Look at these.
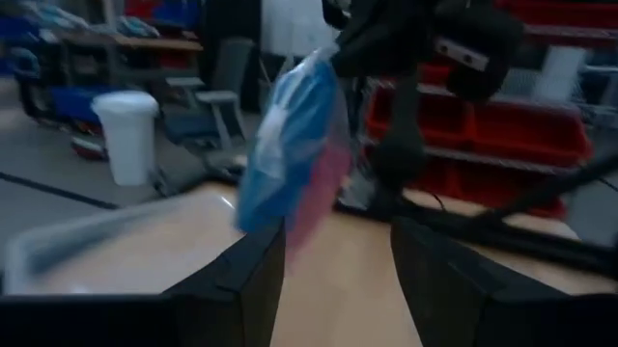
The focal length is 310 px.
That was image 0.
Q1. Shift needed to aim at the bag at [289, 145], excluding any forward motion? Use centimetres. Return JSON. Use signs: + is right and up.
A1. {"right_cm": -2.3, "up_cm": 0.9}

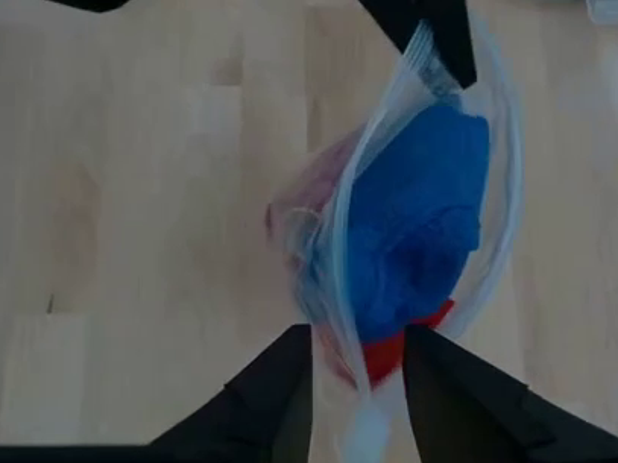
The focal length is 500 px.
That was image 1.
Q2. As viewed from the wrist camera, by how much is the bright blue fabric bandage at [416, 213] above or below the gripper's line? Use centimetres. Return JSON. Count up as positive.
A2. {"up_cm": 2.5}

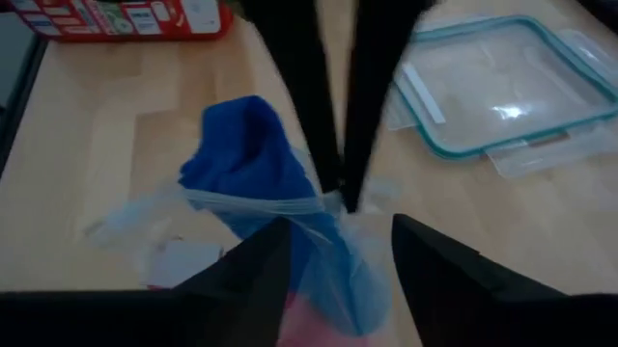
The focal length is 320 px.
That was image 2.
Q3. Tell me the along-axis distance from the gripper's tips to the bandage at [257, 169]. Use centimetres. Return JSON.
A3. {"value_cm": 2.5}

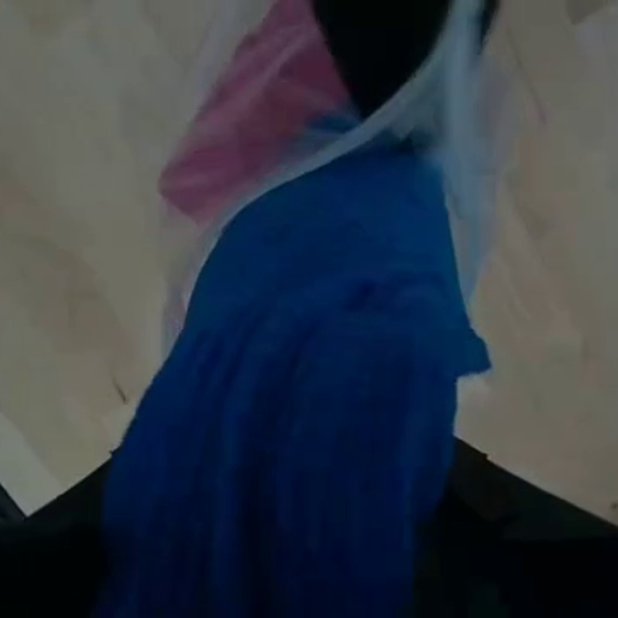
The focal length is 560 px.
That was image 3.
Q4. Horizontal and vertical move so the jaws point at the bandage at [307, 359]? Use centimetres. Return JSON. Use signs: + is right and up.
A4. {"right_cm": 0.0, "up_cm": 2.4}

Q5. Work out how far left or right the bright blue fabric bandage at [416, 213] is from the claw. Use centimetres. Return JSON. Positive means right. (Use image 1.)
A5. {"right_cm": 1.5}

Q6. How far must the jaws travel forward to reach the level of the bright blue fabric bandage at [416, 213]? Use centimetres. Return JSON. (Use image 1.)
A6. {"value_cm": 1.9}

